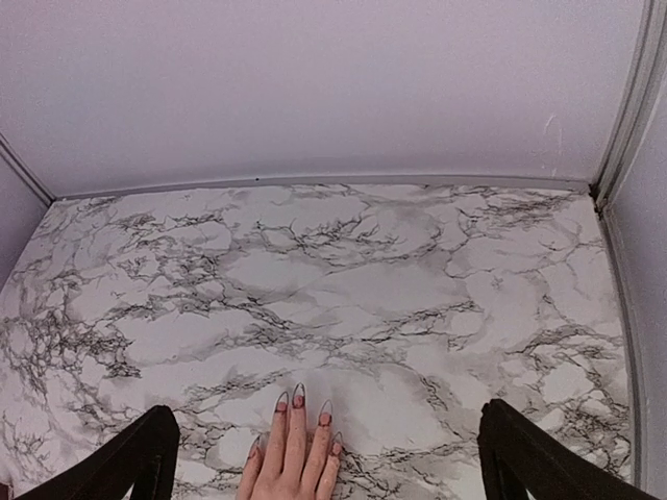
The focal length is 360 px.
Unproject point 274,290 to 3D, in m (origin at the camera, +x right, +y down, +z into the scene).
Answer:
(-0.060, 0.051, 0.427)

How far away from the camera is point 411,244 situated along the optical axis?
422 millimetres

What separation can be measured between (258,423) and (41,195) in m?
0.860

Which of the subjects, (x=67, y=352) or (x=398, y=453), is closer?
(x=398, y=453)

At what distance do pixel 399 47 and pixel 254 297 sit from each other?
0.339 meters

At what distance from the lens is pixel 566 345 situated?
30.3 centimetres

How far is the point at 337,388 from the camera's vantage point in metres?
0.340

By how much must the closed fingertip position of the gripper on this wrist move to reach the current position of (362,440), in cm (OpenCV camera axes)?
(3.4, 12.9, 21.0)

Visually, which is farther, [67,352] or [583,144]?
[67,352]

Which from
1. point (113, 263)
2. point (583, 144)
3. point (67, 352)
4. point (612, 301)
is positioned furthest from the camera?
point (113, 263)

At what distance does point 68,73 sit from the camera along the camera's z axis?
0.449 meters

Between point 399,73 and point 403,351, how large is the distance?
1.021 ft

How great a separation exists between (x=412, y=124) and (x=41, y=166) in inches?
33.22

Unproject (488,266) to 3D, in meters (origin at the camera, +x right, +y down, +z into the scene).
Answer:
(0.185, 0.021, 0.379)

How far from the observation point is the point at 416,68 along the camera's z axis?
0.373 metres

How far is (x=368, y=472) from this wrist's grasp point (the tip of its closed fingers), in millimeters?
247

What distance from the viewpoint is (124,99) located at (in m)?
0.487

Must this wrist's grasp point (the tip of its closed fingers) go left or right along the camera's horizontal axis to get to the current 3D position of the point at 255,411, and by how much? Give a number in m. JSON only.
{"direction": "left", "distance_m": 0.072}

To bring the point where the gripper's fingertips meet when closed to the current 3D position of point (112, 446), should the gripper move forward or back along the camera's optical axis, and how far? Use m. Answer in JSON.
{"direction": "back", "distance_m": 0.028}

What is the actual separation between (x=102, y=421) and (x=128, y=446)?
0.420 m

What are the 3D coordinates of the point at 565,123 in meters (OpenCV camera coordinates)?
(0.307, -0.158, 0.369)

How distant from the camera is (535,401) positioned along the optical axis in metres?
0.281

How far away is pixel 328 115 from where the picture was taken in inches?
17.96

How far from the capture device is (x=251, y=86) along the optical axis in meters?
0.441

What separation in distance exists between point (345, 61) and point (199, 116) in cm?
24.0

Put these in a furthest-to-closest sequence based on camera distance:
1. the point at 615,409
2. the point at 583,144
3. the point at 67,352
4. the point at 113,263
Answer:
the point at 113,263
the point at 67,352
the point at 583,144
the point at 615,409

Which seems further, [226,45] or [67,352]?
[67,352]
